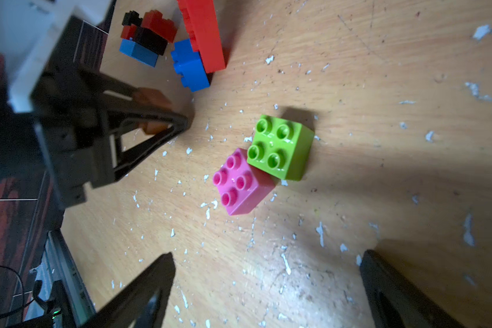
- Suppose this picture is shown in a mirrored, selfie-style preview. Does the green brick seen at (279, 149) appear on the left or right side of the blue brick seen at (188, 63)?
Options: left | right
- left
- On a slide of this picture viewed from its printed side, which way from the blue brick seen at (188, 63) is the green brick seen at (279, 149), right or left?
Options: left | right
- right
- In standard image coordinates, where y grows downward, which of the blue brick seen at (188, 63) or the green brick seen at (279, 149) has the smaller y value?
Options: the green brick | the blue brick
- the blue brick
